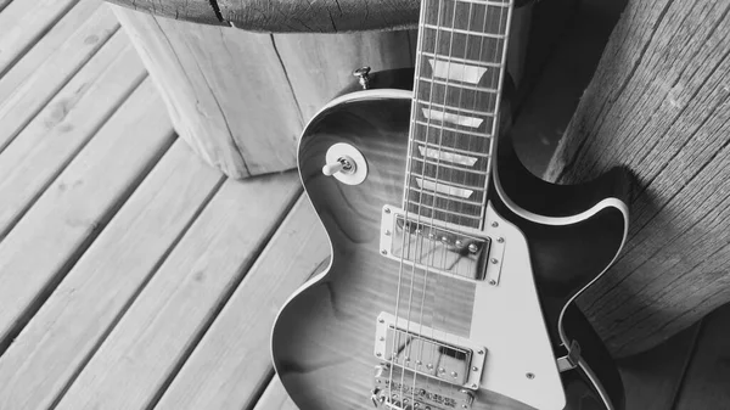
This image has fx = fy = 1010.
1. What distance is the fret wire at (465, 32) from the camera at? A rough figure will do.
26 inches
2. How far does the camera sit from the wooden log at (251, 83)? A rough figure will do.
39 inches
